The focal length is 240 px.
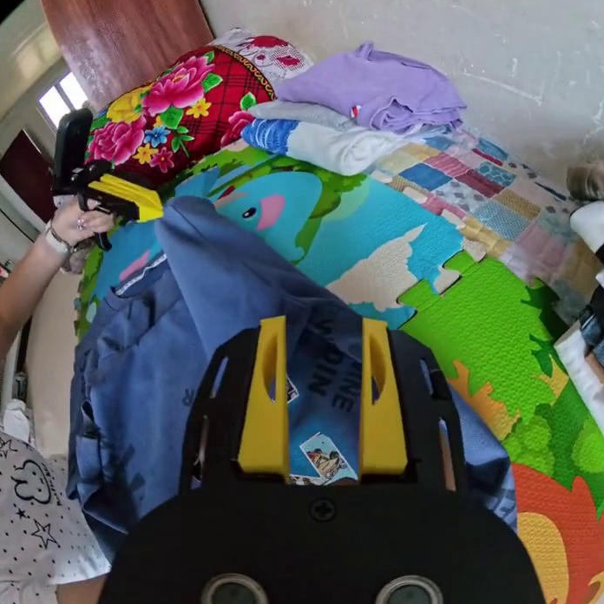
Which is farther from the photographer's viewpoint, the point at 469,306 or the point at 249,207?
the point at 249,207

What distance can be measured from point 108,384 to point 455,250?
53.5cm

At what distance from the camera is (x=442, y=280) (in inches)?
10.63

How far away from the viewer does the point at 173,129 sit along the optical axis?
0.603m

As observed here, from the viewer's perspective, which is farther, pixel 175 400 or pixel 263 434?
pixel 175 400

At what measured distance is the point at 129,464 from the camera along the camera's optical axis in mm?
235

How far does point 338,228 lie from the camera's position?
14.25 inches

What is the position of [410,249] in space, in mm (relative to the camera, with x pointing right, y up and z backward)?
(146, 73, -306)

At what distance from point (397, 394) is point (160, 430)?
0.305 metres

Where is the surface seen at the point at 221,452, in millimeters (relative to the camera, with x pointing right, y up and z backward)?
(-24, -42, -59)

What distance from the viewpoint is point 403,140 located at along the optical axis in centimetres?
42.5

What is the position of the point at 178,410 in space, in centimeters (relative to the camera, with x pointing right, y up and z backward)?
(-15.4, -12.8, -26.0)

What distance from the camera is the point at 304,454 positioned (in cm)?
20.2

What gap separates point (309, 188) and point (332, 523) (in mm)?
478

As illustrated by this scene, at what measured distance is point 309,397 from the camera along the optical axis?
9.04 inches

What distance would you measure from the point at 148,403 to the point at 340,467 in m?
0.258

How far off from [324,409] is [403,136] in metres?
0.486

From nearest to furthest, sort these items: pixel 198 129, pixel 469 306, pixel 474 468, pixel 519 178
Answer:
1. pixel 474 468
2. pixel 469 306
3. pixel 519 178
4. pixel 198 129

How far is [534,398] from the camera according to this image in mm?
166

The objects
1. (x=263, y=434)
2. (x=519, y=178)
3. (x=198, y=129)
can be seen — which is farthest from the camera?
(x=198, y=129)

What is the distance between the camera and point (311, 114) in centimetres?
40.9

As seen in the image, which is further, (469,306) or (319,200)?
(319,200)

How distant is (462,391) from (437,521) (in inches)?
8.35
